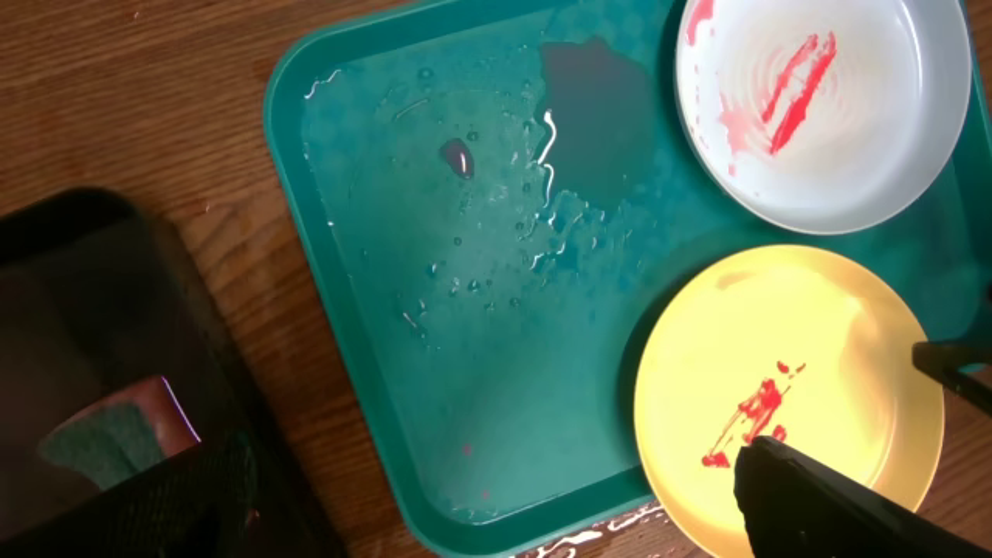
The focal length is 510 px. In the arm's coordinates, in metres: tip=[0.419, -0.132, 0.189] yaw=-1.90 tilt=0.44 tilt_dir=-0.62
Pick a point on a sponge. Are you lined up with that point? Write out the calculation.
Sponge: pixel (109, 442)
Going straight down, the gripper lands at: (449, 328)
Error right in the image: about -0.162 m
Error up in the image: about -0.050 m
Image right, in the arm's axes = (cos(yaw), sin(yaw)) = (cos(-1.90), sin(-1.90)) = (-0.323, -0.946)
Image up, in the arm's axes = (-sin(yaw), cos(yaw)) = (0.946, -0.323)
Move = error right * image right + error up * image up = -0.162 * (-0.323, -0.946) + (-0.050) * (0.946, -0.323) = (0.005, 0.169) m
Target = tip + move = (0.419, -0.132) + (0.005, 0.169) = (0.424, 0.037) m
Distance to move = sqrt(0.005^2 + 0.169^2) = 0.169 m
Lined up (within 0.02 m)? 0.169 >= 0.02, so no
